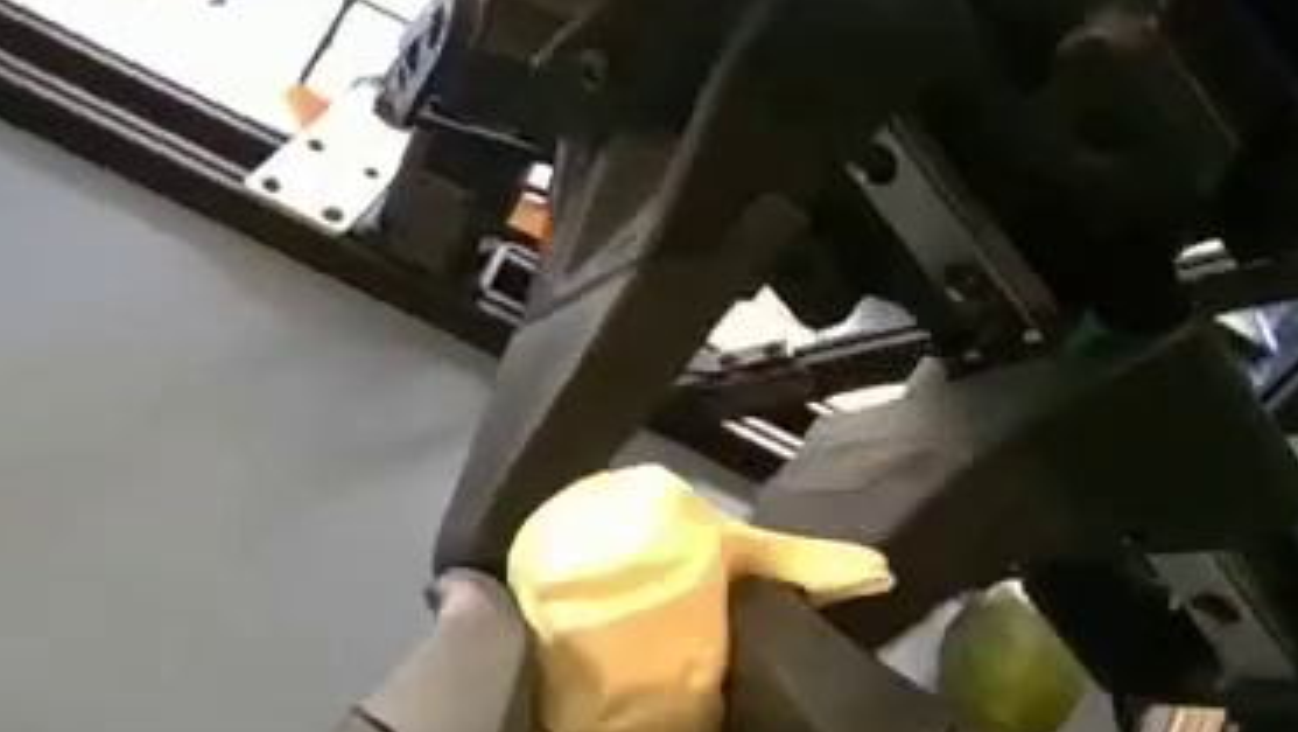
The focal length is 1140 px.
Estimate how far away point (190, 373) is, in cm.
41.4
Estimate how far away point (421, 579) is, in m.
0.38
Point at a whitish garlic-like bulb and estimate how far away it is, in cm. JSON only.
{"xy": [617, 649], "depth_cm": 9.6}
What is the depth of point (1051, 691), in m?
0.41
